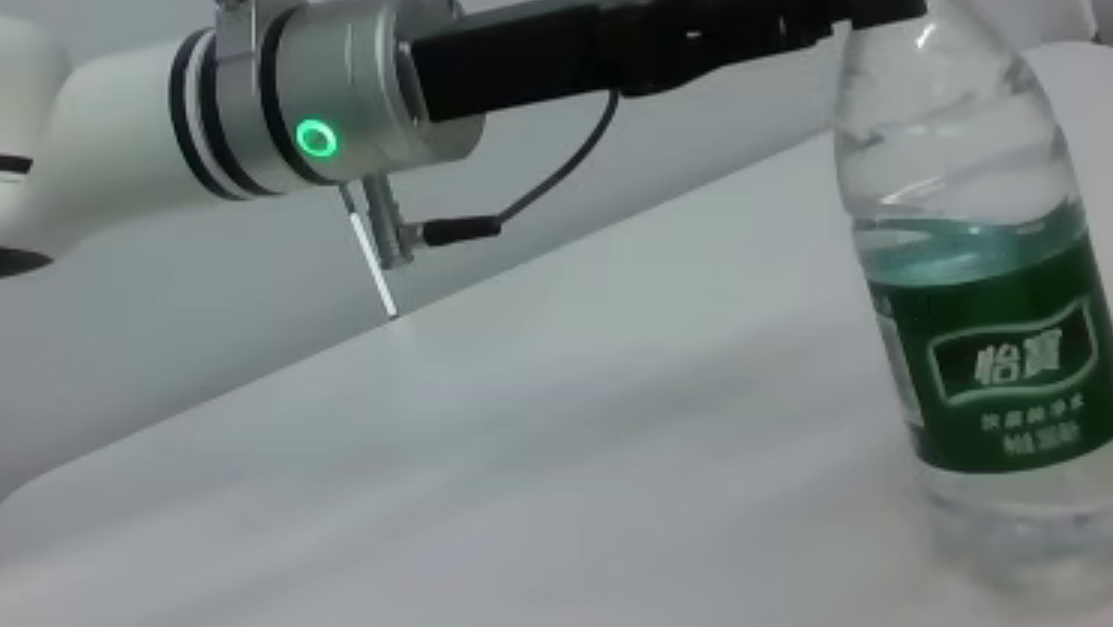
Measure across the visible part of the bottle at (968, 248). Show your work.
Physical size ~ 5.8 cm
Edges: (866, 275), (1084, 218)
Size in pixels = sqrt((1084 - 866)**2 + (275 - 218)**2) = 225 px
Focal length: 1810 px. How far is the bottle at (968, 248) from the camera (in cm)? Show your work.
Depth = focal length * physical size / size in pixels = 1810 * 5.8 / 225 = 46.7 cm
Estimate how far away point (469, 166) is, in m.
0.933
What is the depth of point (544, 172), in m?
0.941
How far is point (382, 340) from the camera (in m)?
0.899
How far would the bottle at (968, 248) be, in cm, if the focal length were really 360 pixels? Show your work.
Depth = focal length * physical size / size in pixels = 360 * 5.8 / 225 = 9.3 cm
